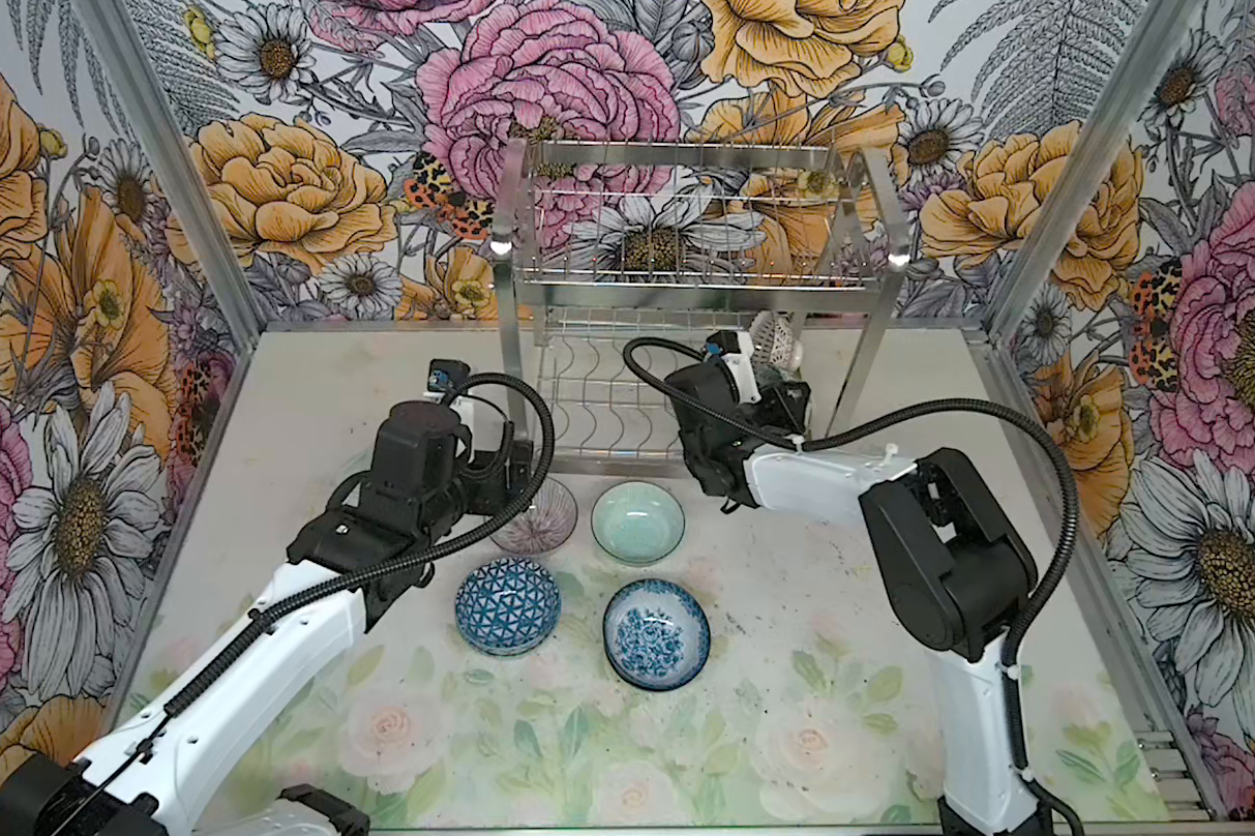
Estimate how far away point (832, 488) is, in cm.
65.6
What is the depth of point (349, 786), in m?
0.805
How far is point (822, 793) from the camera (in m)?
0.811
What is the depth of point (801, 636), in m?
0.921
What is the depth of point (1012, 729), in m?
0.616
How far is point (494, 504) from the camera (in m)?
0.732
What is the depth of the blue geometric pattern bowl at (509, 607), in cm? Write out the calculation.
True size ≈ 11.4 cm
Opposite edges: (472, 644), (546, 570)
Apparent size = sqrt((546 - 472)^2 + (644 - 570)^2) = 105 px
Focal length ≈ 790 px
Distance = focal length * true size / apparent size = 790 * 11.4 / 105 = 85.8 cm
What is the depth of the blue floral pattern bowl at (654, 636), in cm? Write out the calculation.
True size ≈ 11.7 cm
Opposite edges: (616, 674), (693, 597)
Apparent size = sqrt((693 - 616)^2 + (674 - 597)^2) = 109 px
Distance = focal length * true size / apparent size = 790 * 11.7 / 109 = 84.8 cm
